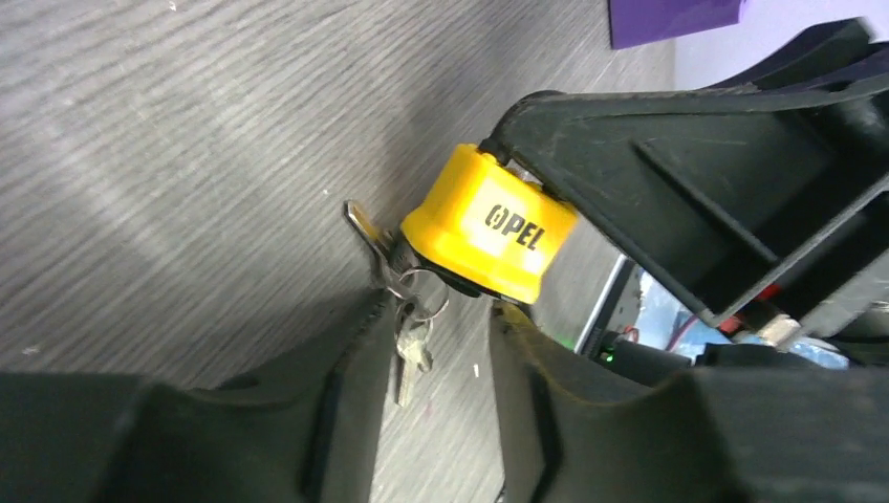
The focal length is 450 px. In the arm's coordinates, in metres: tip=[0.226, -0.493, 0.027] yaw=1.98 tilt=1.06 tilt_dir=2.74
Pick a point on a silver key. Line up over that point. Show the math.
Silver key: at (367, 235)
Spot straight below the gripper: (404, 300)
Offset right in the image ≈ -0.017 m
Offset up in the image ≈ 0.026 m
Image right, in the arm's axes = (cos(yaw), sin(yaw)) = (cos(1.98), sin(1.98)) = (-0.398, 0.917)
Image up, in the arm's axes = (-sin(yaw), cos(yaw)) = (-0.917, -0.398)
Move = offset right × image right + offset up × image up = -0.017 × (-0.398, 0.917) + 0.026 × (-0.917, -0.398) = (-0.017, -0.026) m
New position = tip + move = (0.226, -0.493) + (-0.017, -0.026) = (0.209, -0.519) m
Distance to move = √((-0.017)² + (-0.026)²) = 0.031 m
Lined up before moving (within 0.02 m)? 0.031 ≥ 0.02, so no
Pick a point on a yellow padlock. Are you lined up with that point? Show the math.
Yellow padlock: at (489, 235)
Spot straight below the gripper: (404, 300)
Offset right in the image ≈ 0.003 m
Offset up in the image ≈ 0.026 m
Image right, in the arm's axes = (cos(yaw), sin(yaw)) = (cos(1.98), sin(1.98)) = (-0.398, 0.917)
Image up, in the arm's axes = (-sin(yaw), cos(yaw)) = (-0.917, -0.398)
Move = offset right × image right + offset up × image up = 0.003 × (-0.398, 0.917) + 0.026 × (-0.917, -0.398) = (-0.025, -0.008) m
New position = tip + move = (0.226, -0.493) + (-0.025, -0.008) = (0.201, -0.501) m
Distance to move = √((-0.025)² + (-0.008)²) = 0.026 m
Lined up (within 0.02 m)? 0.026 ≥ 0.02, so no
